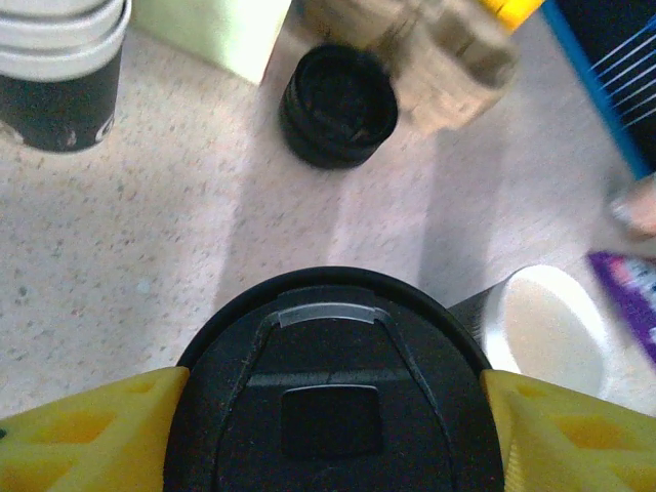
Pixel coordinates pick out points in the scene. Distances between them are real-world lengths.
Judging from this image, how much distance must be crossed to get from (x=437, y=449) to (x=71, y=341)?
22.5 cm

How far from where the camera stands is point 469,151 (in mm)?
434

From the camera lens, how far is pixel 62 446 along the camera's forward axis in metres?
0.061

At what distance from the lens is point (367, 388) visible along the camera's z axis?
0.090 metres

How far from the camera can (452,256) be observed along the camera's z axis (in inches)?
14.58

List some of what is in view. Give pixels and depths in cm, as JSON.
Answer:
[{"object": "round black lid", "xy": [328, 395], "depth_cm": 8.9}]

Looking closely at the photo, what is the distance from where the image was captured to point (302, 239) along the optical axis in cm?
31.3

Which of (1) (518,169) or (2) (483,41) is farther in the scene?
(1) (518,169)

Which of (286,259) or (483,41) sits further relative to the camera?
(483,41)

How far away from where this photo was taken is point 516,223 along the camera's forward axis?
16.64 inches

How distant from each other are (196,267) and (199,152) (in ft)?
0.300

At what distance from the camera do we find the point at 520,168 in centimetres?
46.0

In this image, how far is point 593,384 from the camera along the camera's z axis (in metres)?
0.234

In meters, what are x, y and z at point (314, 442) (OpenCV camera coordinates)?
(-0.003, 0.042, 0.085)

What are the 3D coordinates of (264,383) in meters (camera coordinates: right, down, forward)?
(-0.014, 0.031, 0.089)

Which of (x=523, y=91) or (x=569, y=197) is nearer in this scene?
(x=569, y=197)

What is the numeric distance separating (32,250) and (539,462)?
275 mm

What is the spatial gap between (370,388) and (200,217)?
0.745ft
